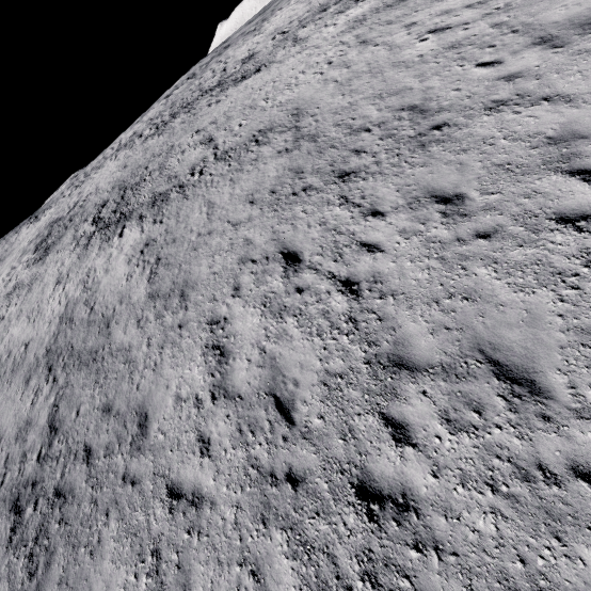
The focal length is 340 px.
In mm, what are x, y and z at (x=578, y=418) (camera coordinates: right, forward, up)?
(3755, 4675, -1624)

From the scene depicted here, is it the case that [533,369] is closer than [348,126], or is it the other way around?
[533,369]

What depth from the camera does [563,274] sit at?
5690 millimetres

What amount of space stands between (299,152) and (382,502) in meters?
11.4

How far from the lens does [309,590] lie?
16.8ft

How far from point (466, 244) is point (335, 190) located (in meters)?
4.49

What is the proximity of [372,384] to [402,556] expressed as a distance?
2.45 metres

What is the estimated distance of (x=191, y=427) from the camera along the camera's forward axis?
790 centimetres

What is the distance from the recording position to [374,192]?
30.0 feet

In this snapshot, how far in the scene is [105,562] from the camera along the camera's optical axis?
23.0 ft

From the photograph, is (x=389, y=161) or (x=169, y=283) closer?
(x=389, y=161)

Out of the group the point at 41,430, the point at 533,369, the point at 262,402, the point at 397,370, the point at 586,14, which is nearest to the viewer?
the point at 533,369

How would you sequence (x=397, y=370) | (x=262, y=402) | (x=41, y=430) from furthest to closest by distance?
(x=41, y=430) > (x=262, y=402) > (x=397, y=370)

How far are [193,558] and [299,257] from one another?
6.77m

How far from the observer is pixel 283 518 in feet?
19.1

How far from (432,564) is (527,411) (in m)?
2.43

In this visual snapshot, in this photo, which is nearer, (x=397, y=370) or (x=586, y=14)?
(x=397, y=370)

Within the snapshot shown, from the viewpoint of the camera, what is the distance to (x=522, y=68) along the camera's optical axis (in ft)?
28.4

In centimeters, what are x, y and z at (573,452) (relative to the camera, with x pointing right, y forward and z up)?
(356, 453, -201)

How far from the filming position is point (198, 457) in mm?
7340

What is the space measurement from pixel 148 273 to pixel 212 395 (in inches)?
295

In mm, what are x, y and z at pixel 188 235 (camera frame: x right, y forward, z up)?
(-4384, 13731, 2482)

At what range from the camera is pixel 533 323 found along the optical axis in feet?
18.2
